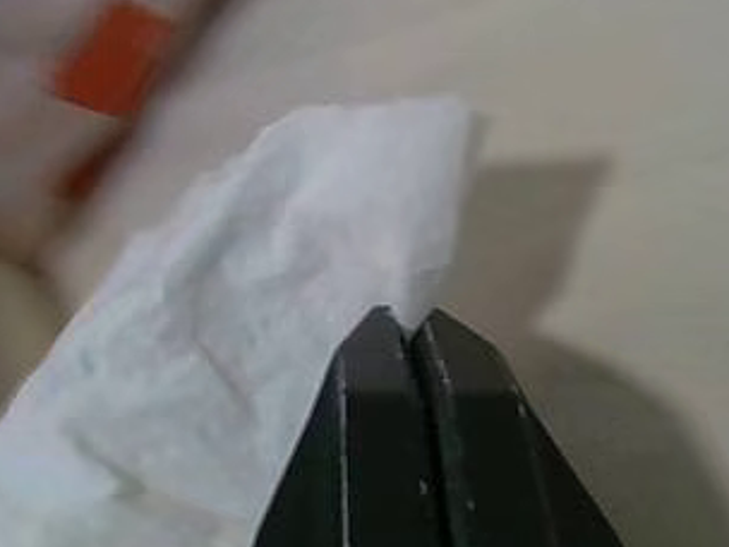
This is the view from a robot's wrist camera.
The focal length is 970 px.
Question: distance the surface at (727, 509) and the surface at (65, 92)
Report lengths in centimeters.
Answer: 15.9 centimeters

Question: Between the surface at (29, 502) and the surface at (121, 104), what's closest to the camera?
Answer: the surface at (29, 502)

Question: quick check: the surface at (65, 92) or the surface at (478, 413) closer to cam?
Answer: the surface at (478, 413)

